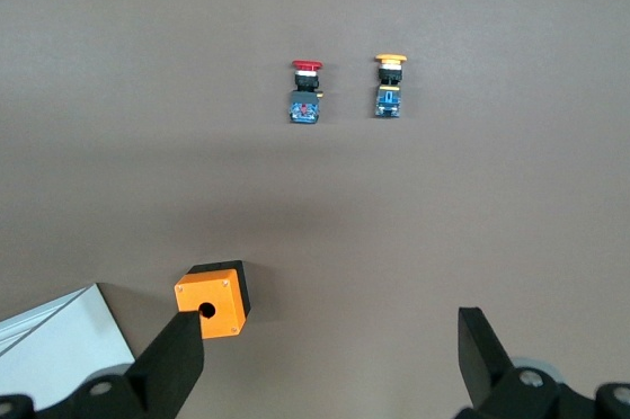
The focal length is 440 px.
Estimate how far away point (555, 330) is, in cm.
62.3
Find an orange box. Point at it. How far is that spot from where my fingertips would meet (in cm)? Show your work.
Where the fingertips would meet: at (330, 317), depth ≈ 16.4 cm
Orange box: at (212, 288), depth ≈ 54.7 cm
Ahead = object depth − fingertip depth = 54.7 − 16.4 = 38.3 cm
Right of the fingertips ≈ -17.4 cm
Down from the fingertips ≈ 10.5 cm
Distance = √(ahead² + right² + down²) = √(38.3² + (-17.4)² + 10.5²) = 43.4 cm
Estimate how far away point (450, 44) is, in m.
0.561
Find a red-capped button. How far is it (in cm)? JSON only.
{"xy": [302, 65], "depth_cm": 54.1}
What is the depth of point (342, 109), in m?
0.575
